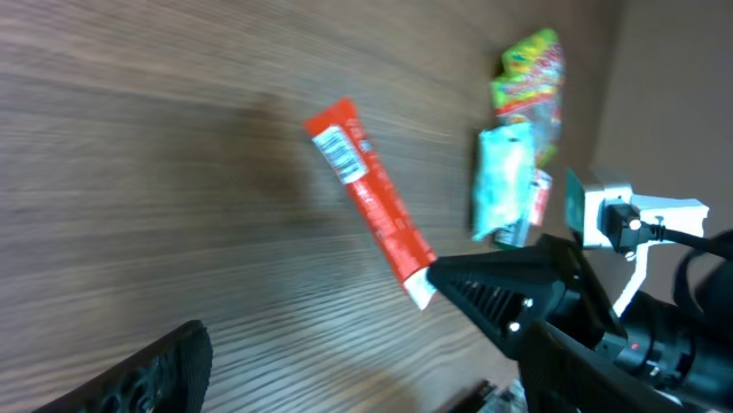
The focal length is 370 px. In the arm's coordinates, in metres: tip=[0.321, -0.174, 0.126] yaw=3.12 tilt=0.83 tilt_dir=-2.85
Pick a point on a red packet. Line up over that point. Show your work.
Red packet: pixel (335, 127)
Where the gripper would land: (166, 229)
Error right in the image ≈ 0.083 m
Error up in the image ≈ 0.051 m
Image right, in the arm's axes = (cos(yaw), sin(yaw)) = (cos(3.12), sin(3.12)) = (-1.000, 0.022)
Image up, in the arm's axes = (-sin(yaw), cos(yaw)) = (-0.022, -1.000)
Move = error right × image right + error up × image up = 0.083 × (-1.000, 0.022) + 0.051 × (-0.022, -1.000) = (-0.084, -0.049) m
Target = tip + move = (0.321, -0.174) + (-0.084, -0.049) = (0.237, -0.223) m
Distance to move = √((-0.084)² + (-0.049)²) = 0.097 m
Lined up to begin with (within 0.02 m)? 0.097 ≥ 0.02, so no
